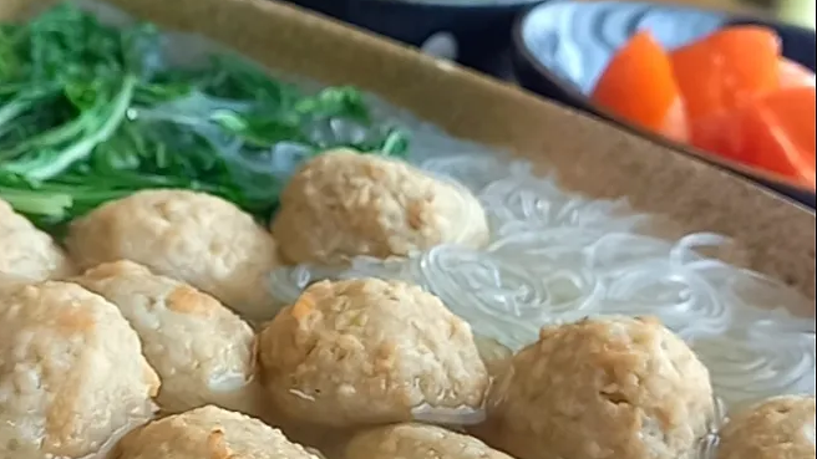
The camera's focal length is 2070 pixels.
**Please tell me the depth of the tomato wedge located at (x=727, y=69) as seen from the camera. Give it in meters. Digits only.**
0.481

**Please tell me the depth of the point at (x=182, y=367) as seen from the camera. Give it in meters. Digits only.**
0.351

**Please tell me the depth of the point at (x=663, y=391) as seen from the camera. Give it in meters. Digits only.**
0.344

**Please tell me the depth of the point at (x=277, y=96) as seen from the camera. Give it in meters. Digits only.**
0.449

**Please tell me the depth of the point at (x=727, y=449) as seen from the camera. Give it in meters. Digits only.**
0.349

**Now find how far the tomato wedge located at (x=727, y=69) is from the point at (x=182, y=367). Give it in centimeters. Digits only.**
18.6

